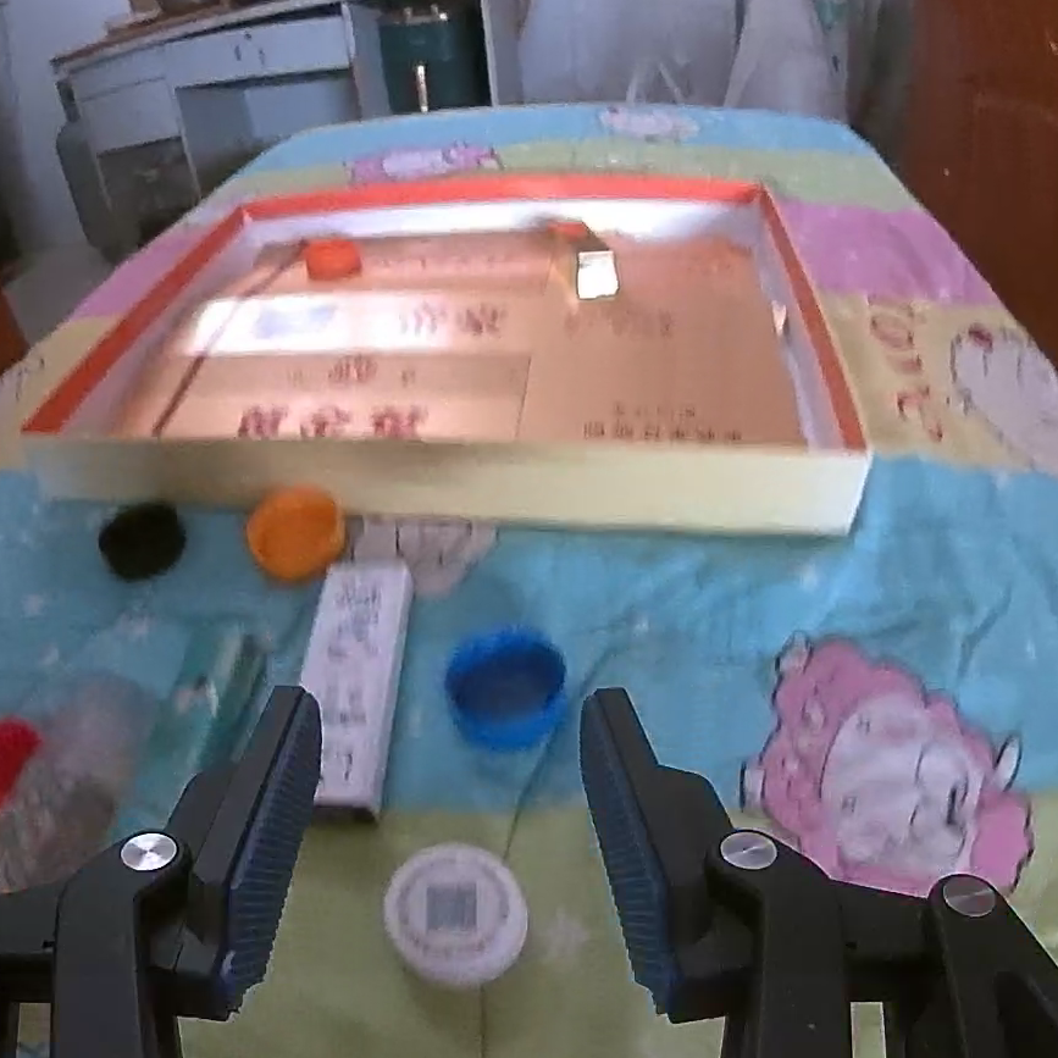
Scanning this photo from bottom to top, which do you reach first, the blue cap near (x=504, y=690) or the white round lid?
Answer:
the white round lid
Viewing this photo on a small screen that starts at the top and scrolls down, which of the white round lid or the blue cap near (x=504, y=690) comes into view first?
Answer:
the blue cap
